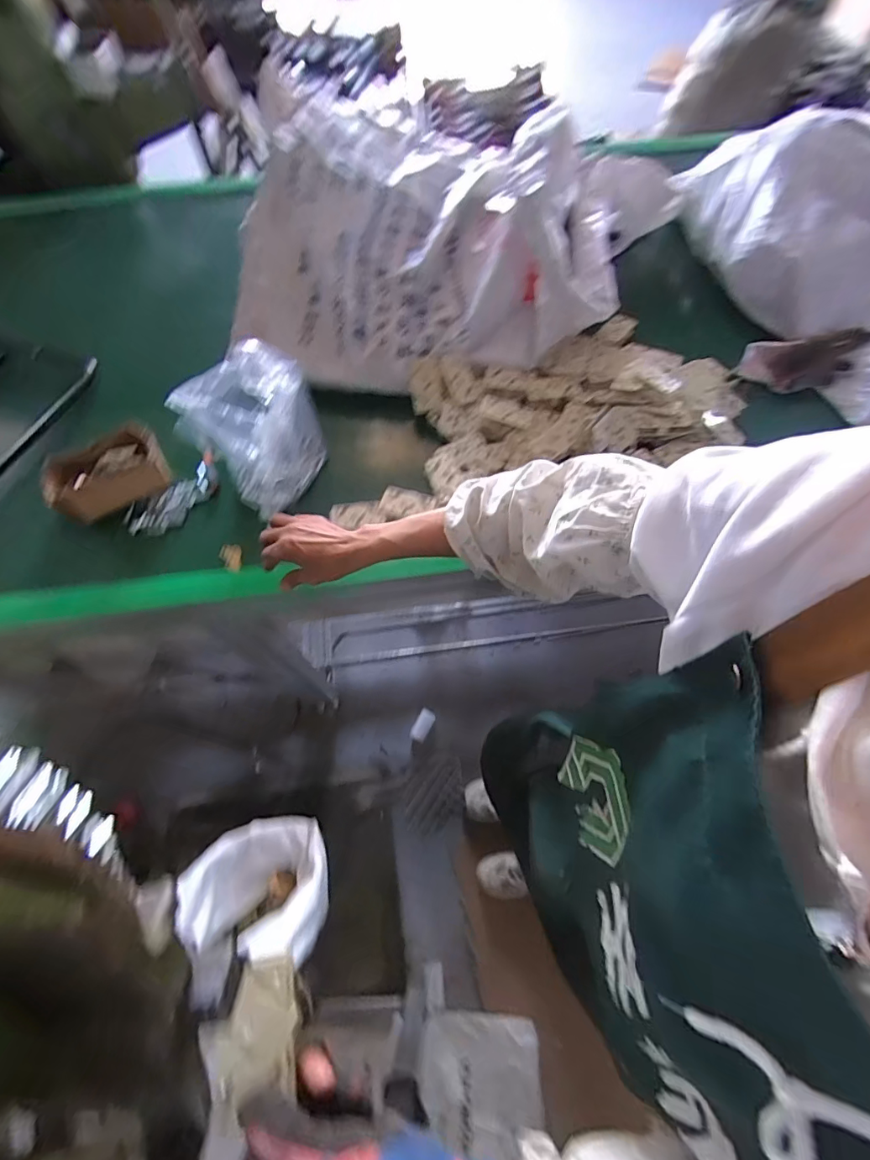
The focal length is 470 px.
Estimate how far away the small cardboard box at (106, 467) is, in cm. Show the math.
Edges: (45, 503), (161, 449)
True size ≈ 19.0 cm
Size in pixels = sqrt((161 - 45)^2 + (503 - 449)^2) = 128 px
Depth = focal length * true size / size in pixels = 470 * 19.0 / 128 = 69.8 cm
